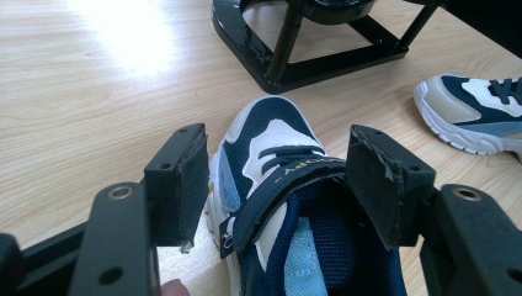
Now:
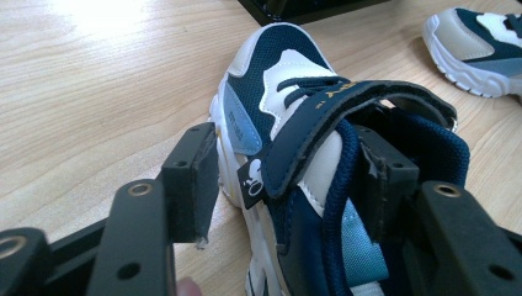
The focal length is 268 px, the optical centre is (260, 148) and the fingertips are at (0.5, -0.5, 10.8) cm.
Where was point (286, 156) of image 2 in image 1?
[249, 220]
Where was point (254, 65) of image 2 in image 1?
[244, 134]
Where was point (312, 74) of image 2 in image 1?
[291, 143]
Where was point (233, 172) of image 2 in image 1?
[218, 224]
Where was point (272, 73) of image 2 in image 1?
[258, 141]
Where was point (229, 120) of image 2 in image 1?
[220, 179]
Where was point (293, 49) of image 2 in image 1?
[279, 119]
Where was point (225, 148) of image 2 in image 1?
[216, 203]
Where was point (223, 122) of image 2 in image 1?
[216, 180]
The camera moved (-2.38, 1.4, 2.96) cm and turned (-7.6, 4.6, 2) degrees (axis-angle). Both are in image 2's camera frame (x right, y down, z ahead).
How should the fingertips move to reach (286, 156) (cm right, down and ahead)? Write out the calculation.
Same point in image 1: (249, 220)
Lens distortion: small
Without the rotation = (249, 220) rotated by (7.6, -4.6, -2) degrees = (230, 184)
Parallax in x = 230 − 286 = -56 px
Pixels from centre = 230 − 260 = -30 px
Depth = (focal length × move right − pixels from centre × move ahead) ÷ parallax = (268 × (-2.38) − (-30) × 2.96) ÷ (-56) = (-637.84 − (-88.8)) ÷ (-56) = -549.04 ÷ (-56) = 9.8 cm
Right of the camera = (x − centre x) × depth ÷ focal length = (286 − 260) × 9.8 ÷ 268 = 1.0 cm
Down from the camera = (y − centre y) × depth ÷ focal length = (156 − 148) × 9.8 ÷ 268 = 0.3 cm
Offset = (right, down, depth) − fingertips = (1.0, 0.3, 9.8) − (0.5, -0.5, 10.8) = (0.5, 0.8, -1.0) cm
Is that point where the fingertips would close? yes
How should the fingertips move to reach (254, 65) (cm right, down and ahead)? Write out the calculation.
Same point in image 1: (244, 134)
Lens distortion: small
Without the rotation = (244, 134) rotated by (7.6, -4.6, -2) degrees = (221, 99)
Parallax in y = 99 − 65 = 34 px
Pixels from centre = 99 − 148 = -49 px
Depth = (focal length × move down − pixels from centre × move ahead) ÷ parallax = (268 × 1.4 − (-49) × 2.96) ÷ 34 = (375.2 − (-145.04)) ÷ 34 = 520.24 ÷ 34 = 15.3 cm
Right of the camera = (x − centre x) × depth ÷ focal length = (254 − 260) × 15.3 ÷ 268 = -0.3 cm
Down from the camera = (y − centre y) × depth ÷ focal length = (65 − 148) × 15.3 ÷ 268 = -4.7 cm
Offset = (right, down, depth) − fingertips = (-0.3, -4.7, 15.3) − (0.5, -0.5, 10.8) = (-0.8, -4.2, 4.5) cm
Is that point where the fingertips would close? no
